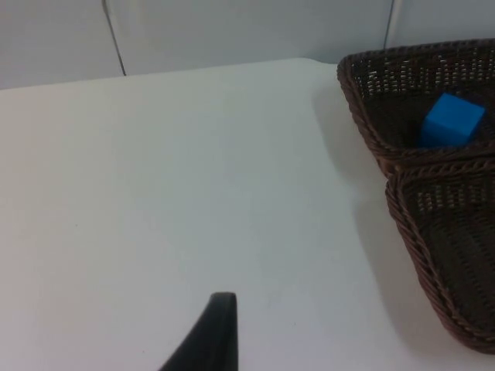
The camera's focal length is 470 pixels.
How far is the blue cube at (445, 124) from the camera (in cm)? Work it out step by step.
True size ≈ 5.3 cm
Edge pixels: (424, 116), (472, 135)
Apparent size = sqrt((472 - 424)^2 + (135 - 116)^2) = 52 px
Distance from the camera = focal length * true size / apparent size = 470 * 5.3 / 52 = 47.9 cm
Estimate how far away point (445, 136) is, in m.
0.520
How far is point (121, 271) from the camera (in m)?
0.483
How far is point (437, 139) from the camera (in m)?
0.530
